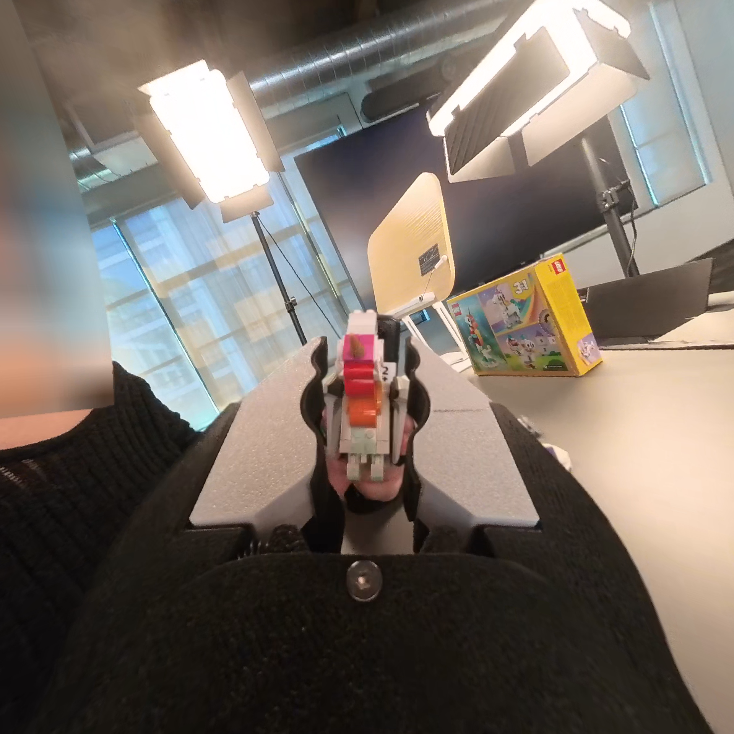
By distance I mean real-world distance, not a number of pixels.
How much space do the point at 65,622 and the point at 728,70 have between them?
5711mm

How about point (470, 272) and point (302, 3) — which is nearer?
point (470, 272)

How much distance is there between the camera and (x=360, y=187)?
155.8cm

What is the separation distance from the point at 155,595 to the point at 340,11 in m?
3.602

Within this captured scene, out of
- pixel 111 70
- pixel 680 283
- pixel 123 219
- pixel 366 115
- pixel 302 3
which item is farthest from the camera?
pixel 123 219

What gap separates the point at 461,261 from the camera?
166.3 centimetres

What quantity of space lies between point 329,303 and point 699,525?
118.66 inches

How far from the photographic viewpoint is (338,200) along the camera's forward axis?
5.110ft

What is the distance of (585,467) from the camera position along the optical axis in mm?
224

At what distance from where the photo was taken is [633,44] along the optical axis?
3215mm

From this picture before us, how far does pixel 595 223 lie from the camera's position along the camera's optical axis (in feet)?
5.679

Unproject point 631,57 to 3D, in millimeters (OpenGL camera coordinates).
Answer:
(379, 443, -441)

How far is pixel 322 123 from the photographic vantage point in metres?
2.834

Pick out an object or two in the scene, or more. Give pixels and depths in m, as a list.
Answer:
- yellow toy box [524,322]: 0.394 m
- table [619,457]: 0.218 m

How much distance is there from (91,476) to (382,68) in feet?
10.392

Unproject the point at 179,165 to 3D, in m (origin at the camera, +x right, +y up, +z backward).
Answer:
(-0.547, 0.589, -0.901)

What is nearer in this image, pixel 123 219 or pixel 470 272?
pixel 470 272

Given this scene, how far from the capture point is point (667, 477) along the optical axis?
7.30 inches
